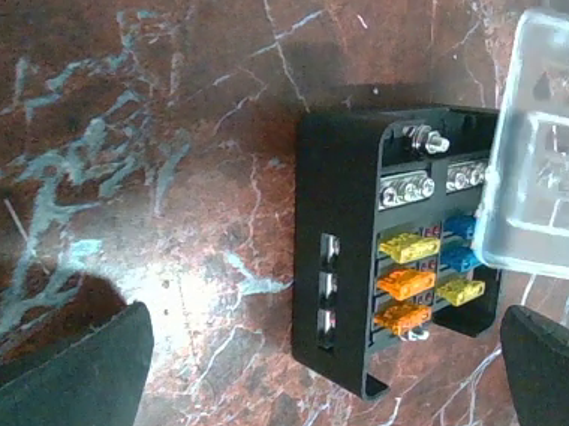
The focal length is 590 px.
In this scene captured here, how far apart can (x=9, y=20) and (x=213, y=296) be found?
0.283 ft

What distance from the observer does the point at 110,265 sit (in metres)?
0.146

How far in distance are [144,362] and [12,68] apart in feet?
0.234

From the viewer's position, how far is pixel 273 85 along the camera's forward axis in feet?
0.554

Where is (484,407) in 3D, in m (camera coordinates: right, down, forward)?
(0.113, 0.110, 0.319)

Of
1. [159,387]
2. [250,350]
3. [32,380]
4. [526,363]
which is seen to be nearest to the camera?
[32,380]

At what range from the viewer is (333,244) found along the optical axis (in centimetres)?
17.8

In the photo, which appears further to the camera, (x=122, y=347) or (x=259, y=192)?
(x=259, y=192)

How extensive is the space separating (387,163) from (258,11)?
58 mm

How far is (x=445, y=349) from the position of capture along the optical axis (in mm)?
272

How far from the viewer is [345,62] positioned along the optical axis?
0.186 meters

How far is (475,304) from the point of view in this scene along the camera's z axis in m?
0.225

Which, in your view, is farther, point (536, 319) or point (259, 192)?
point (259, 192)

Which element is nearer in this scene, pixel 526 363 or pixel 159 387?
pixel 526 363

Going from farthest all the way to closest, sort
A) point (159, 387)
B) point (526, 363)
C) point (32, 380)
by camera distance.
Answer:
point (159, 387)
point (526, 363)
point (32, 380)

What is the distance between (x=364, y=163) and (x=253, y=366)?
76 mm

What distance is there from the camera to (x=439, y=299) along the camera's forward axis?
209 mm

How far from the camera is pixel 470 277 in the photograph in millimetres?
220

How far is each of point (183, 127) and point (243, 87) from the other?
0.070ft

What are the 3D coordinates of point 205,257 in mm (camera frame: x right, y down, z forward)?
(-22, 13, 166)

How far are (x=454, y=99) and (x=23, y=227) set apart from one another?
0.550 feet

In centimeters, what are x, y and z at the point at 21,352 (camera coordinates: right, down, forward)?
(-6.0, 3.2, 13.6)

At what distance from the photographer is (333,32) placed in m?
0.180
